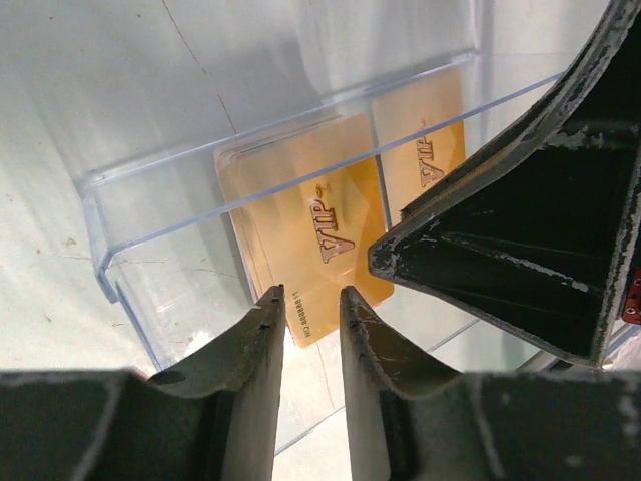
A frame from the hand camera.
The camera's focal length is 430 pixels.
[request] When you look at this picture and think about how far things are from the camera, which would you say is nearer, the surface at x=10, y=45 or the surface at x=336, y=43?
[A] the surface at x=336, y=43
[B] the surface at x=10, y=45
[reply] B
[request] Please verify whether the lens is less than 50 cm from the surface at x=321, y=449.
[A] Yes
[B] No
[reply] A
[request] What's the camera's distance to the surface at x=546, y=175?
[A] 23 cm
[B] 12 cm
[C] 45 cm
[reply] B
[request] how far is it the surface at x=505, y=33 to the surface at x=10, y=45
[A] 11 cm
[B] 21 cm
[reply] B
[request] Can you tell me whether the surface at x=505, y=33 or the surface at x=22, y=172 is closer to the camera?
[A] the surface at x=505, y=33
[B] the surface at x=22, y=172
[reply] B
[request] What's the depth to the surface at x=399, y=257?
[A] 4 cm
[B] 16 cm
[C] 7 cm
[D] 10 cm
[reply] B
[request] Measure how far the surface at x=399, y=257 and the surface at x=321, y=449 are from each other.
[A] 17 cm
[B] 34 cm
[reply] A
